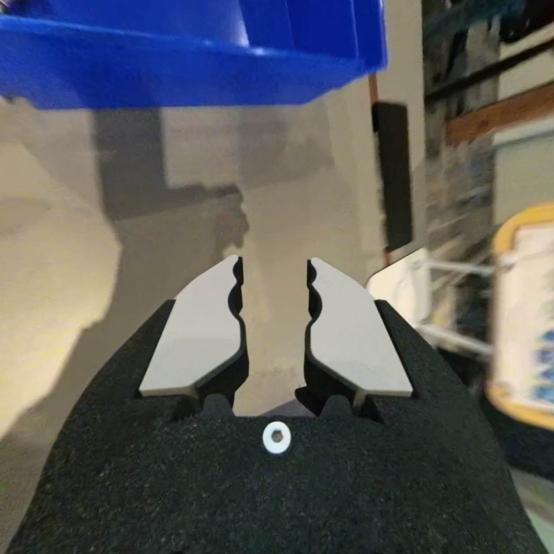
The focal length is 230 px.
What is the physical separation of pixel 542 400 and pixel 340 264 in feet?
1.18

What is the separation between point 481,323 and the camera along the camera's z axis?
8.997 feet

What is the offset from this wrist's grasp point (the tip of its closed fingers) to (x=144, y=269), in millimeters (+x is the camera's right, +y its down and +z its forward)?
(-122, 3, 71)

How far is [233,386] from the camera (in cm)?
7.2

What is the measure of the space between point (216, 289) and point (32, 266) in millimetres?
174

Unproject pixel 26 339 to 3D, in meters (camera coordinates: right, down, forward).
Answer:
(-0.188, 0.047, 0.175)

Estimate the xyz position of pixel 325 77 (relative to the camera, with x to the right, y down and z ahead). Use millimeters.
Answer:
(44, -182, 212)

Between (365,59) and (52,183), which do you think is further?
(365,59)

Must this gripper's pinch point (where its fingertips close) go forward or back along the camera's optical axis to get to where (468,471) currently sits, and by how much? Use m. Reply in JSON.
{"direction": "back", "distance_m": 0.096}

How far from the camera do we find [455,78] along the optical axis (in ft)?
6.53

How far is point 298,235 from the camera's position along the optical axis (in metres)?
0.31

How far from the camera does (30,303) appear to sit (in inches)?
6.85

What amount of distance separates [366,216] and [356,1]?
247mm

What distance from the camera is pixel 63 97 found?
153 millimetres

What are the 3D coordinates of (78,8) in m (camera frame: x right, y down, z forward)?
(-0.144, -0.195, 0.169)

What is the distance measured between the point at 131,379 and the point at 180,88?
206 mm

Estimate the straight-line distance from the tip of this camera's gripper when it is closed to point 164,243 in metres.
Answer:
0.14

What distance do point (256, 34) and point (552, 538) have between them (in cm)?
483.9

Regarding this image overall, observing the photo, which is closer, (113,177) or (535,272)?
(113,177)

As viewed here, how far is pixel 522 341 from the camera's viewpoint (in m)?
0.34

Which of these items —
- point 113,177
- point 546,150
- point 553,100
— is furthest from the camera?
point 546,150

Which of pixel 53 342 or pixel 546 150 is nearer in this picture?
pixel 53 342

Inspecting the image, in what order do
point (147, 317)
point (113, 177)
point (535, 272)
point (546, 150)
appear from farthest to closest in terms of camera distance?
1. point (546, 150)
2. point (535, 272)
3. point (147, 317)
4. point (113, 177)

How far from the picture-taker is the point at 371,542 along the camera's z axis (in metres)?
0.04

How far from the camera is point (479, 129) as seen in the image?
1.79m

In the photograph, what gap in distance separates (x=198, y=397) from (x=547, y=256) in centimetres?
43.7

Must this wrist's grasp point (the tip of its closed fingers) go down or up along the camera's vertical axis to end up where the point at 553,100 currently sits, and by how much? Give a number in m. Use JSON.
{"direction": "up", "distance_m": 1.121}
